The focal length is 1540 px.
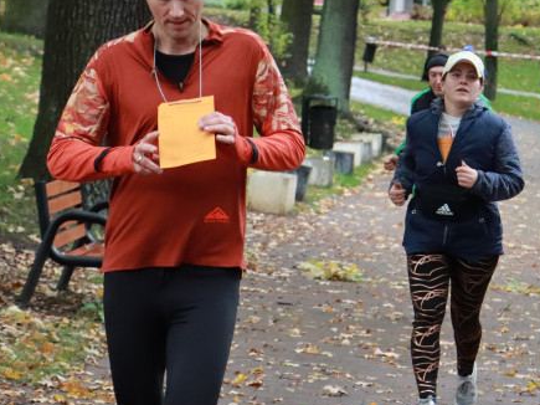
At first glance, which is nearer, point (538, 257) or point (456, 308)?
point (456, 308)

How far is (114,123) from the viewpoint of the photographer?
535 cm

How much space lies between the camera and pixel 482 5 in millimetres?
62043

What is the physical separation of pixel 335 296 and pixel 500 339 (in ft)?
6.54

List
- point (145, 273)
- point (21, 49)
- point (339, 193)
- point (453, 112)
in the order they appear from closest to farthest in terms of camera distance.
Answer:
point (145, 273), point (453, 112), point (339, 193), point (21, 49)

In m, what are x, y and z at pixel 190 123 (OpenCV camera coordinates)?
(-0.25, -0.25, 4.97)

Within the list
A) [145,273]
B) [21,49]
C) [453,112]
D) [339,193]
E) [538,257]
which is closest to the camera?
[145,273]

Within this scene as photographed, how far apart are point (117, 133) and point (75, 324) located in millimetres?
5762

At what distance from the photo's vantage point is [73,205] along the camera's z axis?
12.1 metres

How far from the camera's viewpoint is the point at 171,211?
16.8 ft

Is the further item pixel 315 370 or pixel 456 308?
pixel 315 370

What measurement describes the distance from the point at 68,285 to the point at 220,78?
690 cm

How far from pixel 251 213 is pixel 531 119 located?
23856 millimetres

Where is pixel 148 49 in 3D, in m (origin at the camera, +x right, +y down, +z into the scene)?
(-0.41, -0.52, 5.27)

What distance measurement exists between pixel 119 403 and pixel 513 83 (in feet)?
166

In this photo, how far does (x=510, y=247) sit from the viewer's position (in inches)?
714

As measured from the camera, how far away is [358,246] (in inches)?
675

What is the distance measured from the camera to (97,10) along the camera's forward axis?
13.7m

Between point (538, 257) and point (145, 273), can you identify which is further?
point (538, 257)

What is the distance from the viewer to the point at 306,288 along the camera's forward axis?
46.4 ft

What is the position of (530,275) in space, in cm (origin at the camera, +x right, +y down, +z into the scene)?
(273, 76, 1602)

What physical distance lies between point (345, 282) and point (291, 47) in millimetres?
17693

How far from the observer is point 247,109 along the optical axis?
17.3ft
